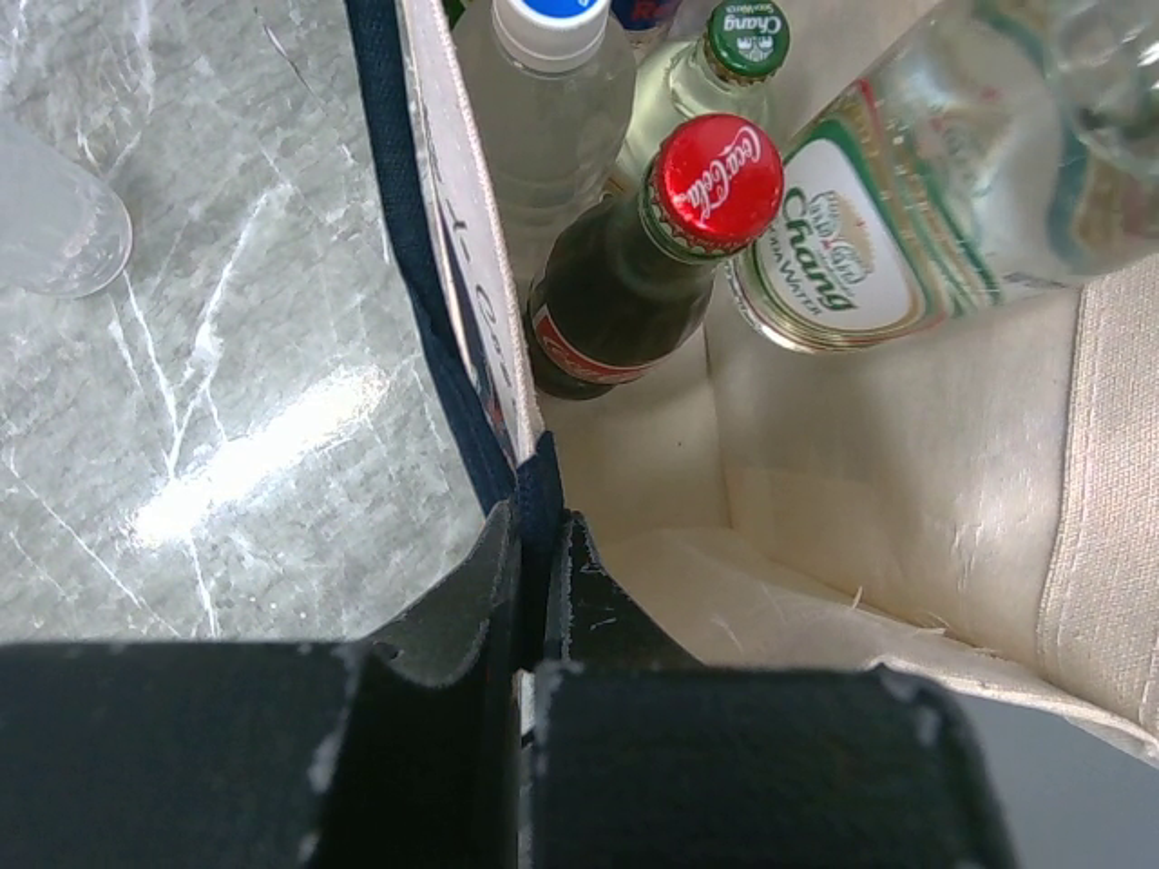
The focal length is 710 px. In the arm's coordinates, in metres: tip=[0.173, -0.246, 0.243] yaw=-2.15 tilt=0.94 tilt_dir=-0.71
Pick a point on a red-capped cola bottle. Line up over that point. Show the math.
Red-capped cola bottle: pixel (622, 294)
Where the gripper would land: (498, 491)
Gap right in the image ≈ 0.024 m
Gap up in the image ≈ 0.060 m
Image right, in the arm's axes = (cos(yaw), sin(yaw)) = (cos(-2.15), sin(-2.15)) = (-0.547, -0.837)
Image up, in the arm's axes = (-sin(yaw), cos(yaw)) = (0.837, -0.547)
Move = gap right × image right + gap up × image up = 0.024 × (-0.547, -0.837) + 0.060 × (0.837, -0.547) = (0.037, -0.053) m
New position = tip + move = (0.173, -0.246) + (0.037, -0.053) = (0.210, -0.299) m
Length of the move = √(0.037² + (-0.053)²) = 0.065 m
Lined up before moving (within 0.02 m)? 0.065 ≥ 0.02, so no
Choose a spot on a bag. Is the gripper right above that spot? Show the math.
Bag: pixel (931, 506)
Where the gripper would land: (498, 491)
Gap right in the image ≈ 0.123 m
Gap up in the image ≈ 0.000 m
Image right, in the arm's axes = (cos(yaw), sin(yaw)) = (cos(-2.15), sin(-2.15)) = (-0.547, -0.837)
Image up, in the arm's axes = (-sin(yaw), cos(yaw)) = (0.837, -0.547)
Move = gap right × image right + gap up × image up = 0.123 × (-0.547, -0.837) + 0.000 × (0.837, -0.547) = (-0.067, -0.103) m
New position = tip + move = (0.173, -0.246) + (-0.067, -0.103) = (0.106, -0.349) m
Length of the move = √((-0.067)² + (-0.103)²) = 0.123 m
Lined up (within 0.02 m)? 0.123 ≥ 0.02, so no
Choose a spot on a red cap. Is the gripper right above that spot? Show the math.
Red cap: pixel (718, 180)
Where the gripper would land: (498, 491)
Gap right in the image ≈ 0.031 m
Gap up in the image ≈ 0.068 m
Image right, in the arm's axes = (cos(yaw), sin(yaw)) = (cos(-2.15), sin(-2.15)) = (-0.547, -0.837)
Image up, in the arm's axes = (-sin(yaw), cos(yaw)) = (0.837, -0.547)
Move = gap right × image right + gap up × image up = 0.031 × (-0.547, -0.837) + 0.068 × (0.837, -0.547) = (0.040, -0.063) m
New position = tip + move = (0.173, -0.246) + (0.040, -0.063) = (0.213, -0.309) m
Length of the move = √(0.040² + (-0.063)²) = 0.075 m
Lined up (within 0.02 m)? 0.075 ≥ 0.02, so no
